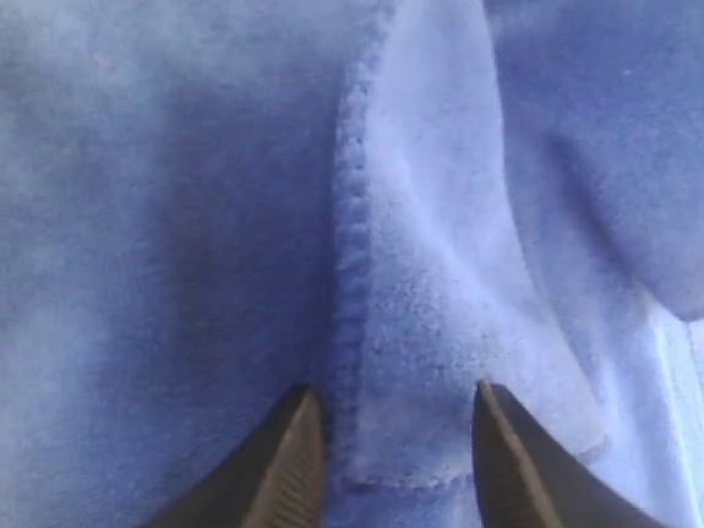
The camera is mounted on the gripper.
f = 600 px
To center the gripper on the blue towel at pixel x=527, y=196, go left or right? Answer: right
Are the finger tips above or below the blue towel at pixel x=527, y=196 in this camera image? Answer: Below
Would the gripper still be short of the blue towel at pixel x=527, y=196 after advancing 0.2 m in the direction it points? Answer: No
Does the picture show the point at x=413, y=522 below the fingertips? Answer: Yes
